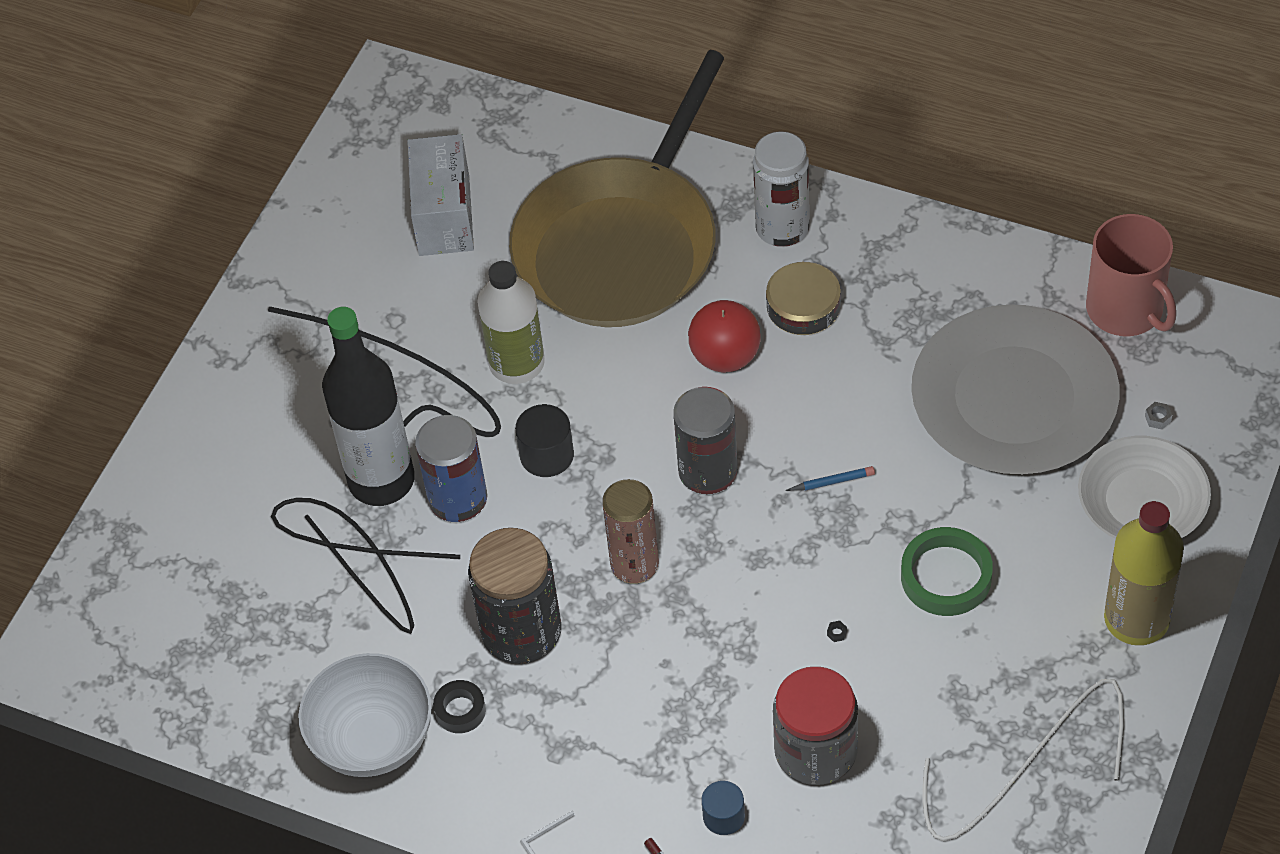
the jar at (781, 189) to point (960, 509) straight line = 43 centimetres.
depth separation point (960, 509) to point (517, 66) = 121 centimetres.
depth at the jar at (781, 189) = 322 centimetres.
the plate at (1143, 480) observed depth = 310 centimetres.
lens-to-nut at (836, 626) distance = 301 centimetres.
point (906, 562) camera depth = 303 centimetres.
est. distance the plate at (1143, 480) to point (906, 562) = 29 centimetres.
point (297, 128) compared to point (546, 235), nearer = Point (546, 235).
